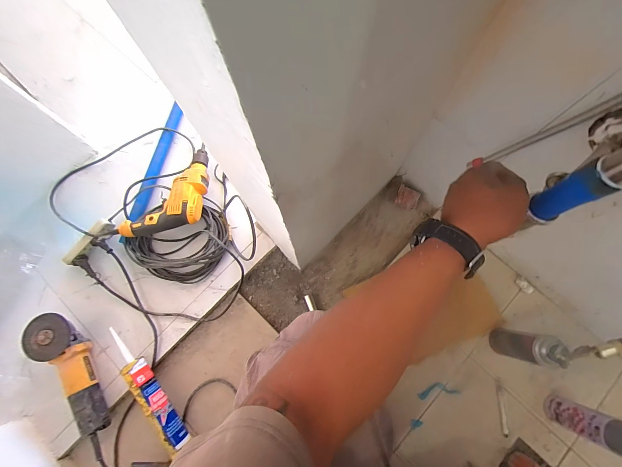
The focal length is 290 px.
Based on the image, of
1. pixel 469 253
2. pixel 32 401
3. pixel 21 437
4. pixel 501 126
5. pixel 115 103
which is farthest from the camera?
pixel 115 103

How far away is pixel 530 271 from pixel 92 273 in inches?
44.90

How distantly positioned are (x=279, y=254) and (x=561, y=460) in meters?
0.856

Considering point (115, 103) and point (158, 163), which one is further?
point (115, 103)

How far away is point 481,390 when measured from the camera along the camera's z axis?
71.9 cm

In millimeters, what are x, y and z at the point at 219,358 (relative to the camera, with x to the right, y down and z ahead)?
(-239, 327, 748)

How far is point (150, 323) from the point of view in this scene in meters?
0.724

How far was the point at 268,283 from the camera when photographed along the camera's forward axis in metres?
0.811

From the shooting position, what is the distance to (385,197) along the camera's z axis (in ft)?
2.829

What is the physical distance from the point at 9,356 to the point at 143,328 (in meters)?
0.428

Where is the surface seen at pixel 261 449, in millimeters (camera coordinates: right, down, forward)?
(-35, 150, 198)

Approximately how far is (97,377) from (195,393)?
244 millimetres

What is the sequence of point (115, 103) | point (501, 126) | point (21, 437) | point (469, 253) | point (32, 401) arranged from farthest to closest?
1. point (115, 103)
2. point (32, 401)
3. point (21, 437)
4. point (501, 126)
5. point (469, 253)

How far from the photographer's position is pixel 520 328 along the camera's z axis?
2.504 ft

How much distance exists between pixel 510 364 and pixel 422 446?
11.97 inches

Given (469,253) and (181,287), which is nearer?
(469,253)

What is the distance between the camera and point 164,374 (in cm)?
72.4

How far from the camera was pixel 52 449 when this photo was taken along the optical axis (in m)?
0.666

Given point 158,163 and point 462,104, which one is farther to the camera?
point 158,163

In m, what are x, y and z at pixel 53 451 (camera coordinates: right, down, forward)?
(-0.595, 0.505, 0.660)

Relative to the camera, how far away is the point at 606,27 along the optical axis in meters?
0.380

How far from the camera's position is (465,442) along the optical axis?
695 mm

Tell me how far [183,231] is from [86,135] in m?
0.481
